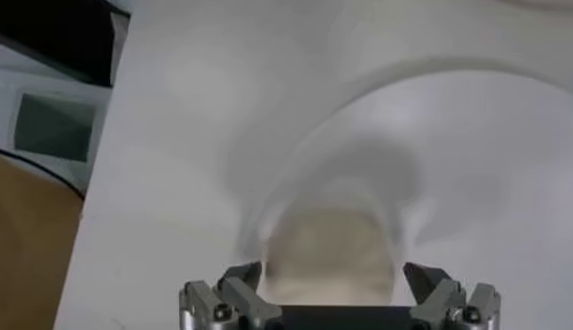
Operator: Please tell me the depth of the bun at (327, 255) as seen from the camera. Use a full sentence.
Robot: The photo places the bun at (327, 255) at a depth of 25.9 centimetres.
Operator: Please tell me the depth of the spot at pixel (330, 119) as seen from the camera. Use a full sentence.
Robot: The photo places the spot at pixel (330, 119) at a depth of 24.9 centimetres.
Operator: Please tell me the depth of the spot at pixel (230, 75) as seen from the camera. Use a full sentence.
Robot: The photo places the spot at pixel (230, 75) at a depth of 28.5 centimetres.
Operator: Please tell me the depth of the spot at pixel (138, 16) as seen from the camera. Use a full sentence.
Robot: The photo places the spot at pixel (138, 16) at a depth of 30.0 centimetres.
